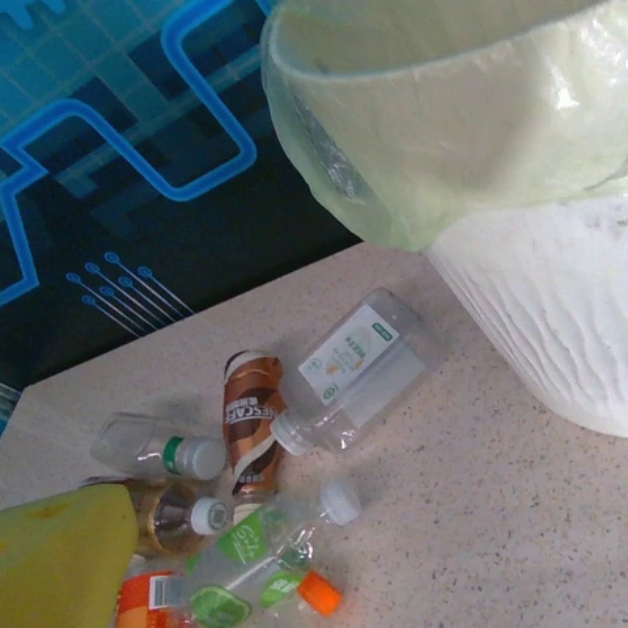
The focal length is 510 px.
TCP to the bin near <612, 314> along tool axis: 131 mm
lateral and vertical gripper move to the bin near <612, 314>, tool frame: 99 mm right, then 23 mm down
